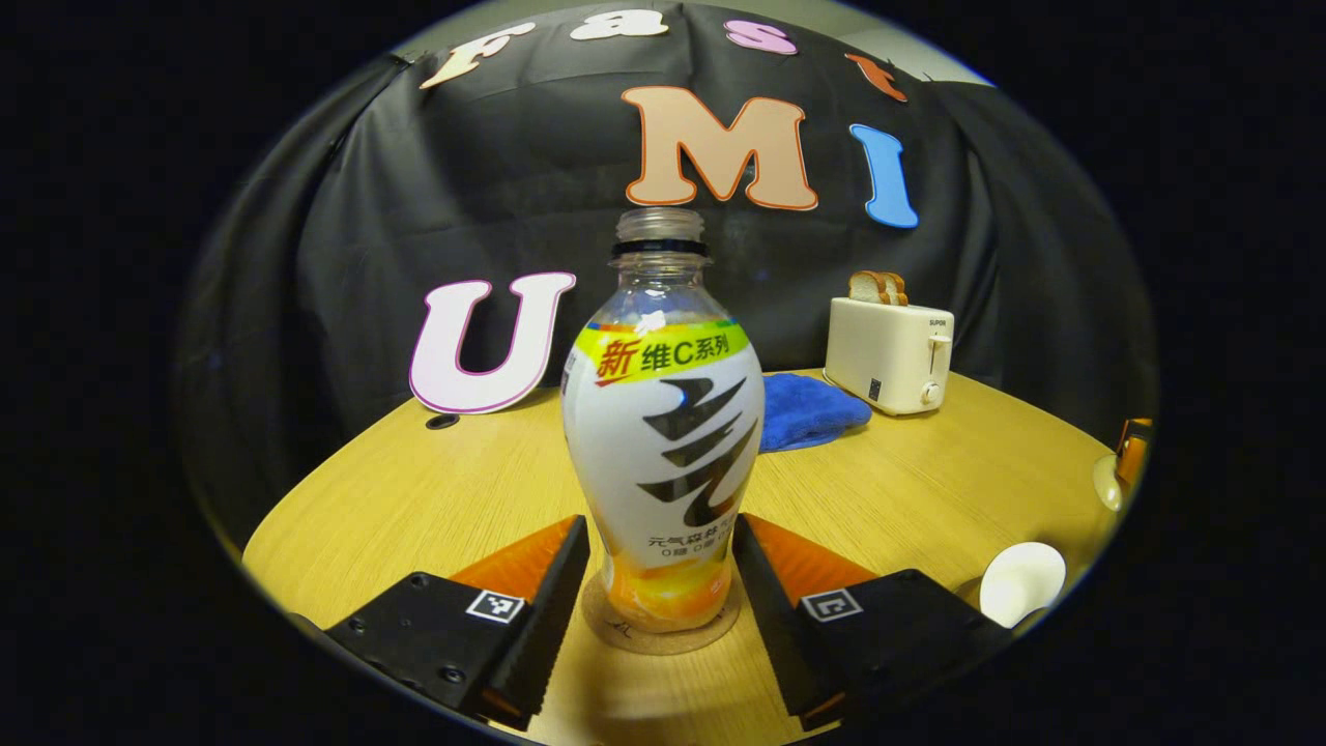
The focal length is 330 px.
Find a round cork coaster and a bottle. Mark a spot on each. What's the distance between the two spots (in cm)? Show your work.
Round cork coaster: pixel (609, 623), depth ≈ 12.9 cm
Bottle: pixel (660, 374), depth ≈ 7.8 cm
Offset in the image plane ≈ 15.2 cm
Depth offset = 12.9 − 7.8 = 5.1 cm
Distance = √(offset in the image plane² + depth offset²) = √(15.2² + 5.1²) = 16.0 cm
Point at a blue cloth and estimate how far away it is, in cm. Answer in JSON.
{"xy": [812, 410], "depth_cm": 36.1}
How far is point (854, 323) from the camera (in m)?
0.467
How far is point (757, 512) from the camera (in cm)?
24.3
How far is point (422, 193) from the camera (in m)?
0.447
